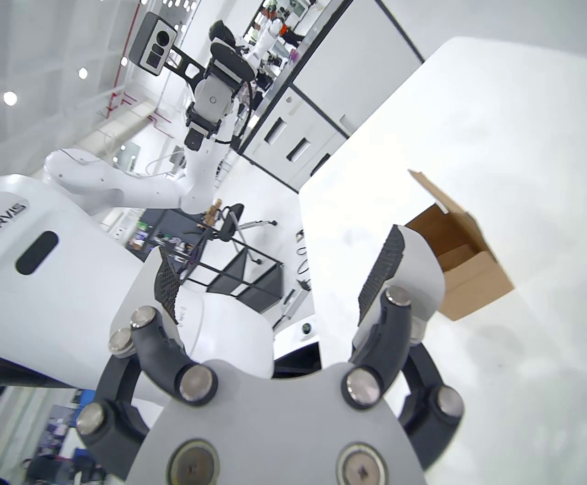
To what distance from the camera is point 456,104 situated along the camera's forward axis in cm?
41.2

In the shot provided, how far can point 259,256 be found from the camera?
95.71 inches

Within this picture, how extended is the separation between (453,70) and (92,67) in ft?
19.966

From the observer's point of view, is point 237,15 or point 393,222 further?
point 237,15

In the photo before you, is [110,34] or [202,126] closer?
[202,126]

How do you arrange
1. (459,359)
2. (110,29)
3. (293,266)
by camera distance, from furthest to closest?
1. (110,29)
2. (293,266)
3. (459,359)

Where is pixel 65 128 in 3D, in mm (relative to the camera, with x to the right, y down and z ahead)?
(-4473, -2127, 4194)

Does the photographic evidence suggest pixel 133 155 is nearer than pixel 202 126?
No

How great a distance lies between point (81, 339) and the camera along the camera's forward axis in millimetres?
279

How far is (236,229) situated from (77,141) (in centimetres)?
515.0

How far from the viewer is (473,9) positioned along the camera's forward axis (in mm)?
1309

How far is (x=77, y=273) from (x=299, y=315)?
4.753 feet

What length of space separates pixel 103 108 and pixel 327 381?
6787 mm

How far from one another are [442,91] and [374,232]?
351mm

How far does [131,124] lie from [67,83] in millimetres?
1364

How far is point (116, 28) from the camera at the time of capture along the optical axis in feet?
12.589

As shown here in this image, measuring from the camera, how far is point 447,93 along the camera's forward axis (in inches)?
17.37

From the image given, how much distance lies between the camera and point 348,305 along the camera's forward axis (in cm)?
41.2

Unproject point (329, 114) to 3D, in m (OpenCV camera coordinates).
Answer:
(0.176, -0.475, 0.869)

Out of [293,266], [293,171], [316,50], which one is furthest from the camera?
[293,266]

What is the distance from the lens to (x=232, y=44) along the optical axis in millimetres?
1876

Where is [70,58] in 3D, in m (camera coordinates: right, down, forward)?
(-3.705, -3.018, 3.424)

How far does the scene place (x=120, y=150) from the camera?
500.9 cm
